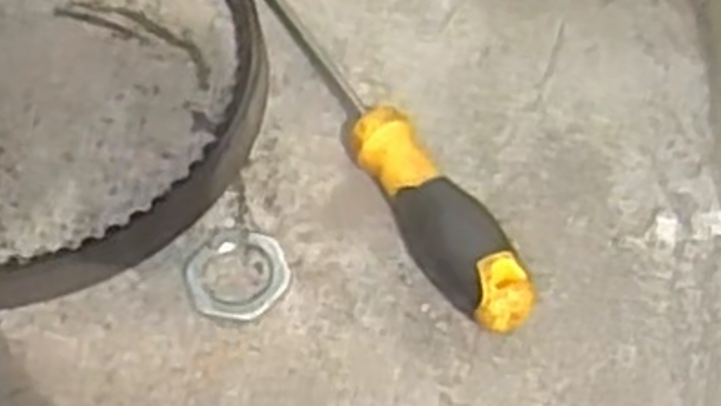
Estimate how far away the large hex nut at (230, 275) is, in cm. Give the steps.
Edge pixels: (183, 275), (292, 275)
Real span ≈ 4.3 cm
Span in pixels = 292 - 183 = 109 px
Focal length ≈ 1170 px
Depth = focal length × real span / span in pixels = 1170 × 4.3 / 109 = 46.2 cm
